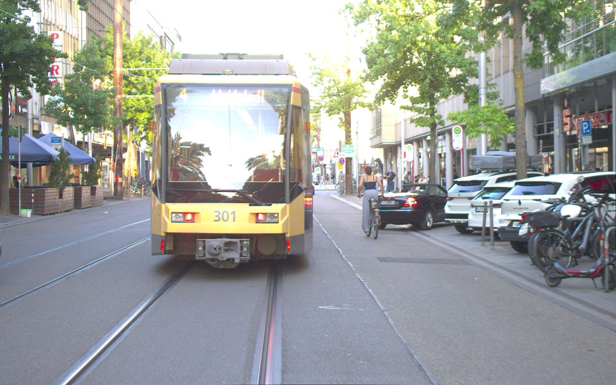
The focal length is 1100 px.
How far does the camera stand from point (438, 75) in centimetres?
3753

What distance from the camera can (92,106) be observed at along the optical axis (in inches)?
2169

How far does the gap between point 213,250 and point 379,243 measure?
10476 millimetres

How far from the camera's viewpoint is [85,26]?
242ft

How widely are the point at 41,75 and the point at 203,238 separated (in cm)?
2727

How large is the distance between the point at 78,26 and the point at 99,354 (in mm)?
64126

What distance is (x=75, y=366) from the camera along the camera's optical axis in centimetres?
887

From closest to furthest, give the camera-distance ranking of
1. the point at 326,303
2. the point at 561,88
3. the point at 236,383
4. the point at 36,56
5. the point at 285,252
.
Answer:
the point at 236,383 < the point at 326,303 < the point at 285,252 < the point at 561,88 < the point at 36,56

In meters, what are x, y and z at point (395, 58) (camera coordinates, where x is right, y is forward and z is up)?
(3.03, 37.06, 4.35)

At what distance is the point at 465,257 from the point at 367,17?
1843 centimetres

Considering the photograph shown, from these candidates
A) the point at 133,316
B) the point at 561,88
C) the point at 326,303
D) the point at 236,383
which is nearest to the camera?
the point at 236,383

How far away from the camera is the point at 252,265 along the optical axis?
16063 mm

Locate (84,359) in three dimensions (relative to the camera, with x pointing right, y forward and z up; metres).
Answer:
(-1.86, 9.25, -1.43)

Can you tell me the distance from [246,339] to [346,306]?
8.67 feet

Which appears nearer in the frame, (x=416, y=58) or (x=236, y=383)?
(x=236, y=383)

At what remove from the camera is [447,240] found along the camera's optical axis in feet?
89.6

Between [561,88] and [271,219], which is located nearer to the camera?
[271,219]

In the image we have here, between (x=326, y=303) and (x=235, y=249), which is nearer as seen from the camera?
(x=326, y=303)

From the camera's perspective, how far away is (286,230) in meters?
15.4

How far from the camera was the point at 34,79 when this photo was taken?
41926 mm

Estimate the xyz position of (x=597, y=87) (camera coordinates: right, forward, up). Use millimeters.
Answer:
(8673, 32718, 2996)

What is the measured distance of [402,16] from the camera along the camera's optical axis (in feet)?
124

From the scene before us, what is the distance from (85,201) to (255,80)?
33.5m
